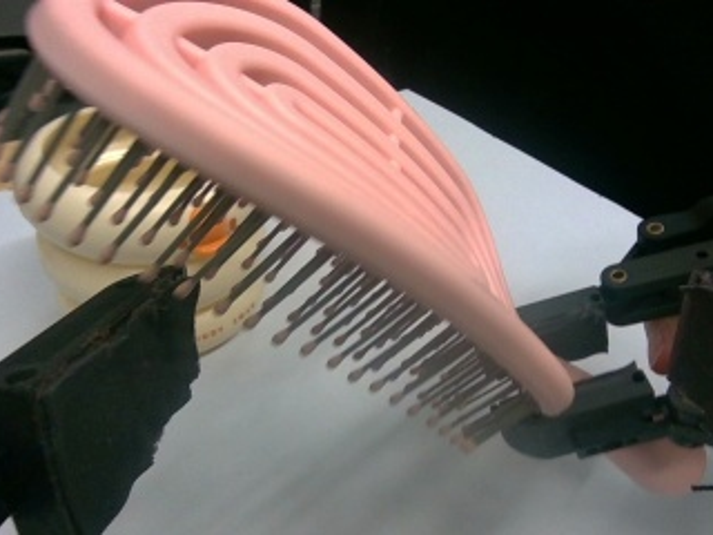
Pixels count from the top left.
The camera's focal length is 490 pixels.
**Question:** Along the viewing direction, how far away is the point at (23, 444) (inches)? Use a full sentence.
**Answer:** The camera sees the point at (23, 444) at a depth of 2.7 in.

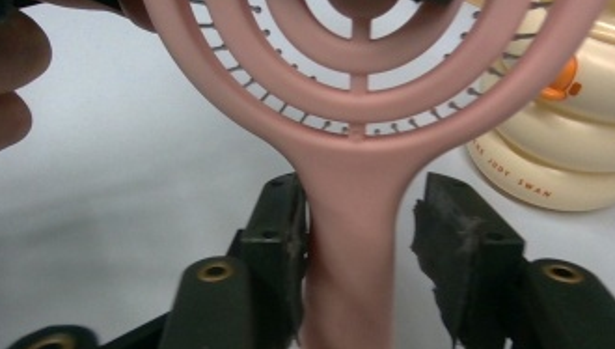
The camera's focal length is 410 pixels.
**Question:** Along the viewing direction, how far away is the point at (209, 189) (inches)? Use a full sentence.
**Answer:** The camera sees the point at (209, 189) at a depth of 9.7 in.

